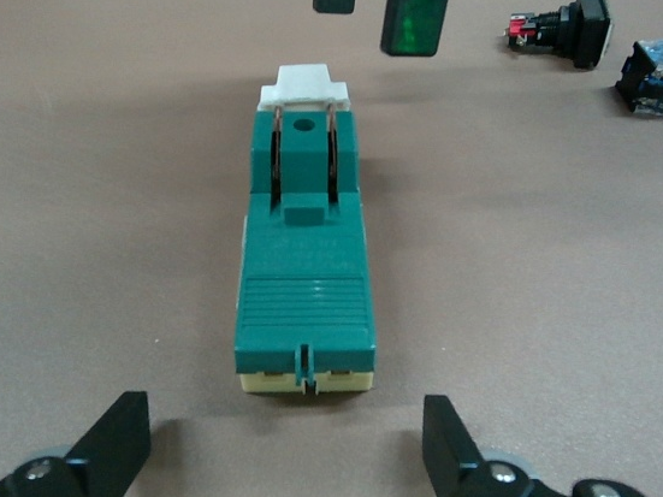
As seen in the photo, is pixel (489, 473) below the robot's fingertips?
yes
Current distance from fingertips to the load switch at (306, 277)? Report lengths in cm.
5.2
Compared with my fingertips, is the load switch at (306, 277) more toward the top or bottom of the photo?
top
